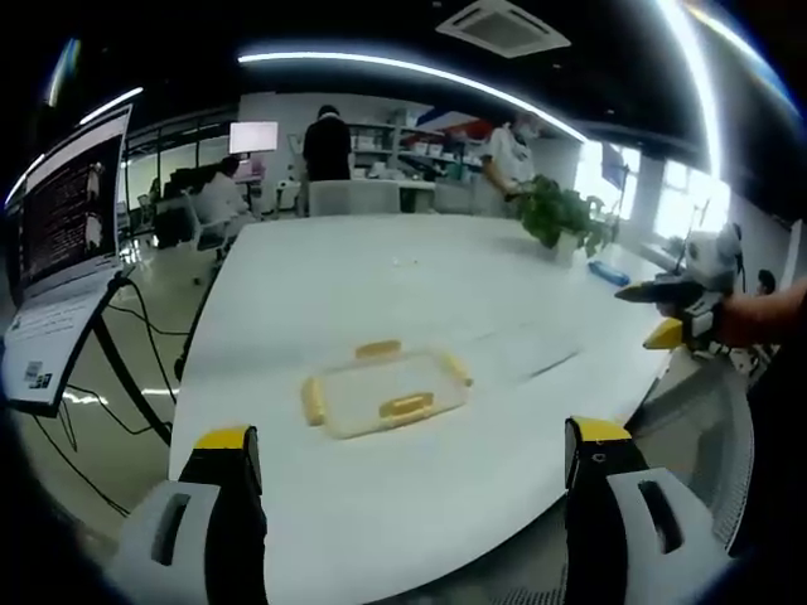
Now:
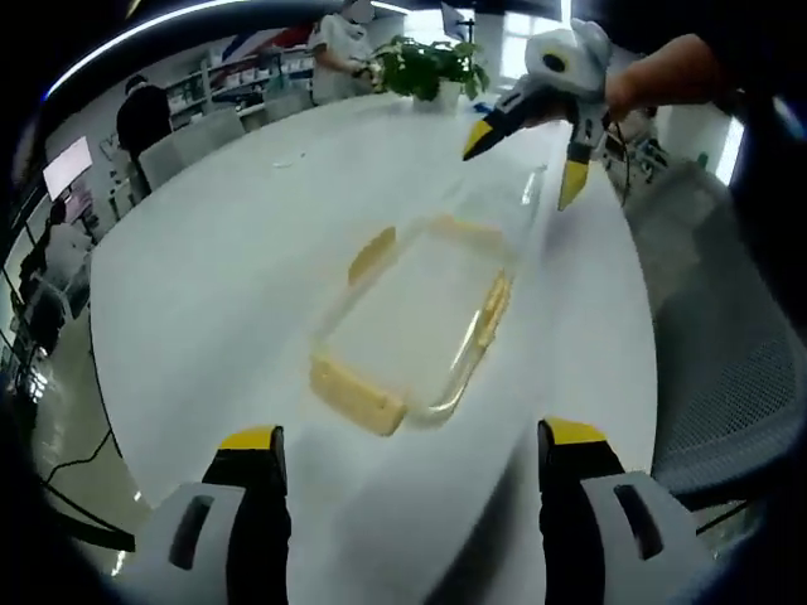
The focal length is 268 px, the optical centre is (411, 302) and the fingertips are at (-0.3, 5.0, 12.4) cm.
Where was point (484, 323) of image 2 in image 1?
[393, 412]
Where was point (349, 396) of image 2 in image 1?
[310, 400]
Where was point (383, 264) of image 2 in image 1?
[384, 359]
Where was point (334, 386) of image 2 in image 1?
[308, 393]
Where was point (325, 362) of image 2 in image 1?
[313, 381]
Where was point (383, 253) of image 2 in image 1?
[386, 353]
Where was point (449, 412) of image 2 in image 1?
[346, 438]
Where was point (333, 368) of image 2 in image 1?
[313, 385]
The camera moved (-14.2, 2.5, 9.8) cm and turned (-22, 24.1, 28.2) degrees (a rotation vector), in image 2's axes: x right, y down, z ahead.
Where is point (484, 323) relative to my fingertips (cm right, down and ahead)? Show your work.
Match in image 1: (393, 412)
Lens distortion: small
Without the rotation = (393, 412) rotated by (22, -24.1, -28.2) degrees = (312, 334)
Disparity in x = 312 - 484 = -172 px
Pixels from centre = 312 - 411 = -99 px
Depth = (focal length * move right - pixels from centre * move ahead) / disparity = (268 * (-14.2) - (-99) * 9.8) / (-172) = (-3805.6 - (-970.2)) / (-172) = -2835.4 / (-172) = 16.5 cm
Right of the camera = (x - centre x) * depth / focal length = (484 - 411) * 16.5 / 268 = 4.5 cm
Down from the camera = (y - centre y) * depth / focal length = (323 - 302) * 16.5 / 268 = 1.3 cm
Offset = (right, down, depth) - fingertips = (4.5, 1.3, 16.5) - (-0.3, 5.0, 12.4) = (4.8, -3.7, 4.1) cm
Is that point where the fingertips would close? no
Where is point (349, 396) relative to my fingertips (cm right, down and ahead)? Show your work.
Match in image 1: (310, 400)
Lens distortion: small
Without the rotation = (310, 400) rotated by (22, -24.1, -28.2) degrees = (221, 375)
Disparity in x = 221 - 349 = -128 px
Pixels from centre = 221 - 411 = -190 px
Depth = (focal length * move right - pixels from centre * move ahead) / disparity = (268 * (-14.2) - (-190) * 9.8) / (-128) = (-3805.6 - (-1862)) / (-128) = -1943.6 / (-128) = 15.2 cm
Right of the camera: about -3.7 cm
Down from the camera: about 5.7 cm
Offset = (right, down, depth) - fingertips = (-3.7, 5.7, 15.2) - (-0.3, 5.0, 12.4) = (-3.4, 0.7, 2.8) cm
Is that point where the fingertips would close? no
